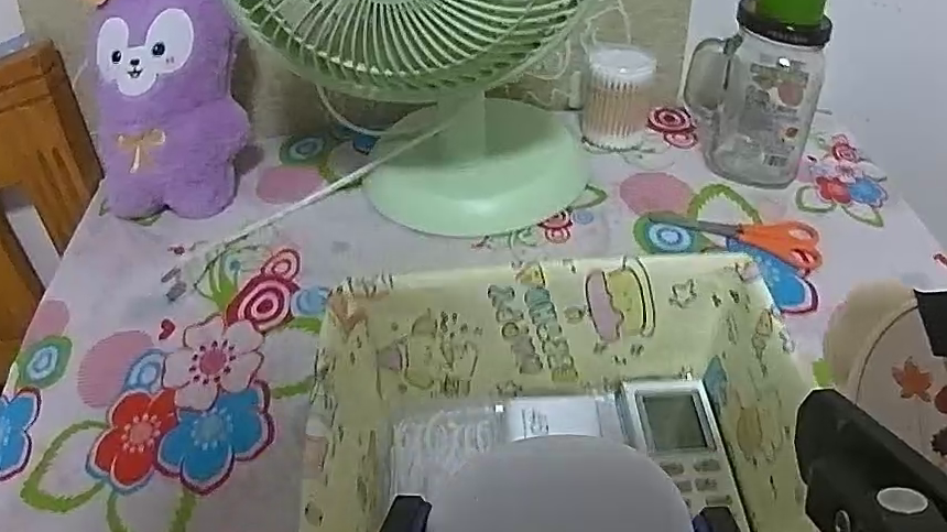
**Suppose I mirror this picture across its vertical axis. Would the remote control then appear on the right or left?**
left

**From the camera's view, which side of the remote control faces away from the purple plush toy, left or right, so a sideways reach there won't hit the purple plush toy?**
right

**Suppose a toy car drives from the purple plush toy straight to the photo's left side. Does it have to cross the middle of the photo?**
no

